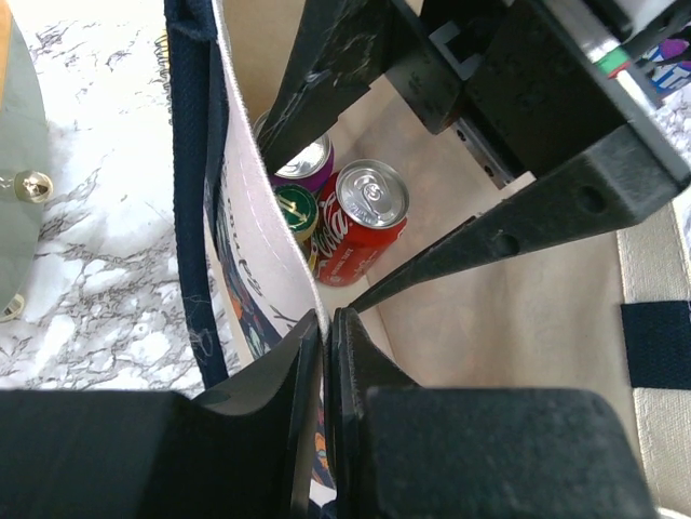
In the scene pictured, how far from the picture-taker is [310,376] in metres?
0.11

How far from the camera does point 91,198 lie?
1.161 feet

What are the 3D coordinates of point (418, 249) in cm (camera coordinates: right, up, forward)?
(5.9, 1.4, 36.1)

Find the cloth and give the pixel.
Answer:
(326,319)

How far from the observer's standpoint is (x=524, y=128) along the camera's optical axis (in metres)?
0.13

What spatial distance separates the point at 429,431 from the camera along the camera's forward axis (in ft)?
0.10

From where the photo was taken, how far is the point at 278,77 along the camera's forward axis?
0.27 metres

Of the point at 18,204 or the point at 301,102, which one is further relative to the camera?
the point at 18,204

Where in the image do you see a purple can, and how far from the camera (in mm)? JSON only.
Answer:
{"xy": [306, 162], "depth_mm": 286}

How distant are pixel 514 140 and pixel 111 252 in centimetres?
33.0

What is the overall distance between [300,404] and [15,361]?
0.33 metres

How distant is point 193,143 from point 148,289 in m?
0.23

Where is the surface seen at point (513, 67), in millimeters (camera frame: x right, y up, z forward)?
(46, 55, 118)

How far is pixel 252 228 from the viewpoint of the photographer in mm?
145

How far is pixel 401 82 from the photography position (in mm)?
182

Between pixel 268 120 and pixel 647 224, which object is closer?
pixel 268 120

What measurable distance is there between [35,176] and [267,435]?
0.32m

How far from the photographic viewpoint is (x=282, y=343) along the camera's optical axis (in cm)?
10.8

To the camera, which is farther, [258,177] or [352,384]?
[258,177]
